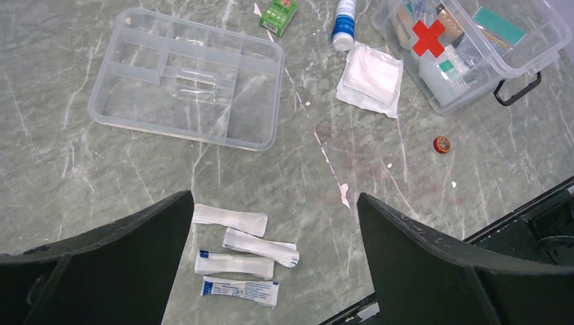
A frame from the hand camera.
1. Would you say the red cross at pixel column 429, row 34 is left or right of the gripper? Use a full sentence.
From the hand's current position, the red cross at pixel column 429, row 34 is to the right.
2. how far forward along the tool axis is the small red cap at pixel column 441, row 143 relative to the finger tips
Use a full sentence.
Looking down the gripper's axis, the fingertips are behind the small red cap at pixel column 441, row 143 by 8.6 inches.
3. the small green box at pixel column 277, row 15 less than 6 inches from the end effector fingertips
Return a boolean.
false
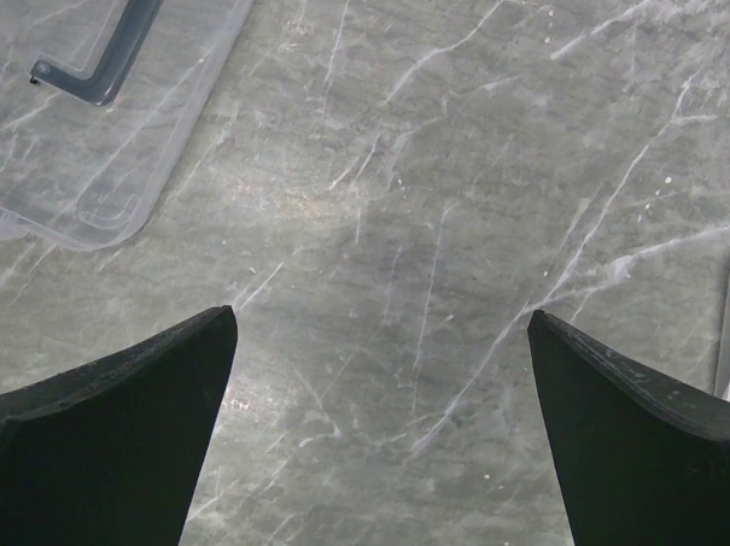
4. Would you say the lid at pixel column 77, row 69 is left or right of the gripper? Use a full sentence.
From the hand's current position, the lid at pixel column 77, row 69 is to the left.
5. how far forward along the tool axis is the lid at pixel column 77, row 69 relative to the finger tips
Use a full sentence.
Looking down the gripper's axis, the fingertips are behind the lid at pixel column 77, row 69 by 6.8 inches.
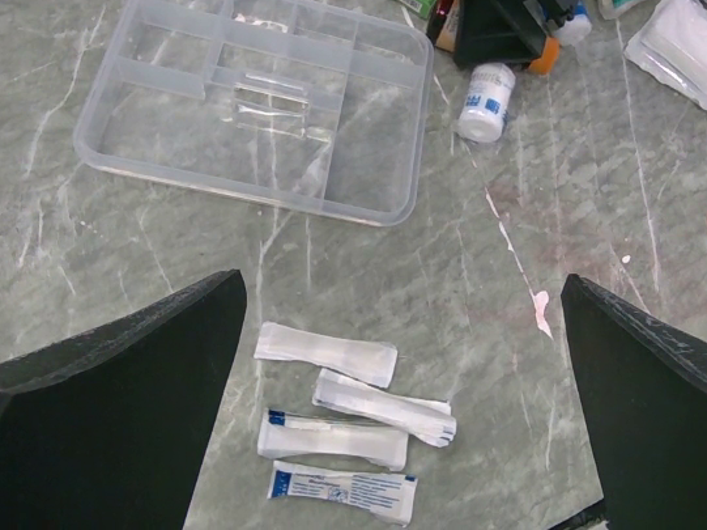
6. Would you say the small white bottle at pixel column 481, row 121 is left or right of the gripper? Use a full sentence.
From the hand's current position, the small white bottle at pixel column 481, row 121 is to the right.
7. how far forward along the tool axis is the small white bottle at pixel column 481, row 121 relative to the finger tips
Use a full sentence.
Looking down the gripper's axis, the fingertips are behind the small white bottle at pixel column 481, row 121 by 8.7 inches.
